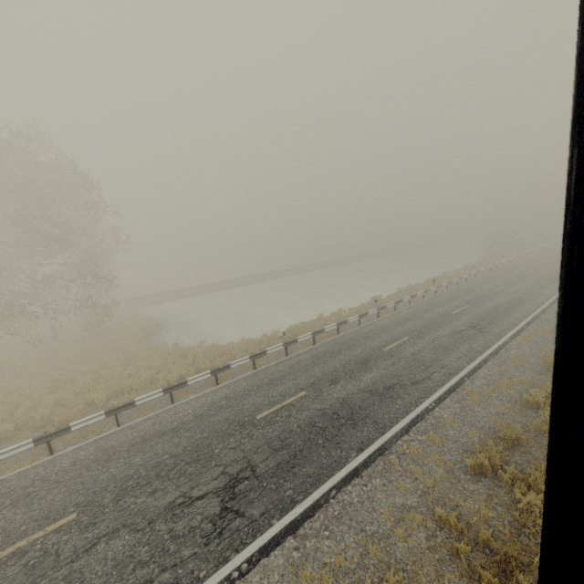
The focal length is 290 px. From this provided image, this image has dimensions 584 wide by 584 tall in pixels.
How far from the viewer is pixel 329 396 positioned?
11.0 m

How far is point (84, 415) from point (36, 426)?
1.64 meters

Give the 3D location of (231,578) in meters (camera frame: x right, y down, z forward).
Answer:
(-1.15, 5.44, 5.54)

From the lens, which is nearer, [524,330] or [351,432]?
[351,432]

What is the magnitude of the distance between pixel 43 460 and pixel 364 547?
33.7 ft

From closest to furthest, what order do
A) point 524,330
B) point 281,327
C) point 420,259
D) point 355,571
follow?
point 355,571 → point 524,330 → point 281,327 → point 420,259

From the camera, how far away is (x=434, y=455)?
25.5 feet

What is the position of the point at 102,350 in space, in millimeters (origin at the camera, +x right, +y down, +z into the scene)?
(-12948, 4025, 19969)

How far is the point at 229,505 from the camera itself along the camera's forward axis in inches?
274

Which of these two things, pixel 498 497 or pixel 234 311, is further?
pixel 234 311

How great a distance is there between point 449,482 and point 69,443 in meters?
12.4

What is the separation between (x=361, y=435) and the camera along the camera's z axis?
29.0 ft

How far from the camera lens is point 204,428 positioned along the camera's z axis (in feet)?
32.8

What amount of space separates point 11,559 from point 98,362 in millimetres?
13847

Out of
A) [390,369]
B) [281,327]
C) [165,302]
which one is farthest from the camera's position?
[165,302]

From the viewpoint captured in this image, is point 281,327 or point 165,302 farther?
point 165,302

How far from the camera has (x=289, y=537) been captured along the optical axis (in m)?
6.22

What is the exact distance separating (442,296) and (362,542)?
70.4 ft

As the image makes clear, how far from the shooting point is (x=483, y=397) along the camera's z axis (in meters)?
10.3

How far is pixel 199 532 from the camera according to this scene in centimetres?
639
